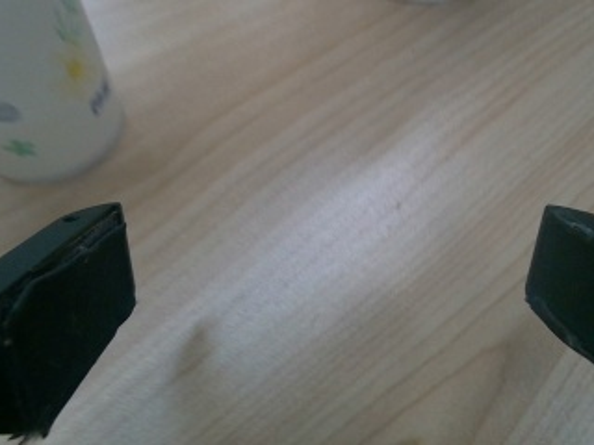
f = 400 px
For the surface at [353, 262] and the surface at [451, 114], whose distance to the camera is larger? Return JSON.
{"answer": "surface at [451, 114]"}

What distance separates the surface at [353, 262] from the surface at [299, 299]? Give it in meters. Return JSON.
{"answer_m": 0.022}

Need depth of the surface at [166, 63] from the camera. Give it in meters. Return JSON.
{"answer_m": 0.181}

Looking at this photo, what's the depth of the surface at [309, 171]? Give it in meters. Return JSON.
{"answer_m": 0.151}

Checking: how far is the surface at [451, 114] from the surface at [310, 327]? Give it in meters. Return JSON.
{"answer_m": 0.105}

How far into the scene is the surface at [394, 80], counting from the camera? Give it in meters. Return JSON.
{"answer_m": 0.173}

